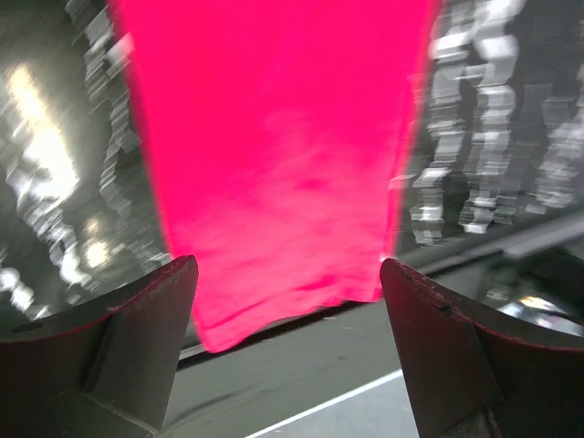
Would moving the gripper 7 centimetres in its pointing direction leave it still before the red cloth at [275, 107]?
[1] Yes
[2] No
[1]
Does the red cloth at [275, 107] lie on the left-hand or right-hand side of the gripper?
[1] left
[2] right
[1]
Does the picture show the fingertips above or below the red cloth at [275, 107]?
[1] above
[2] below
[2]
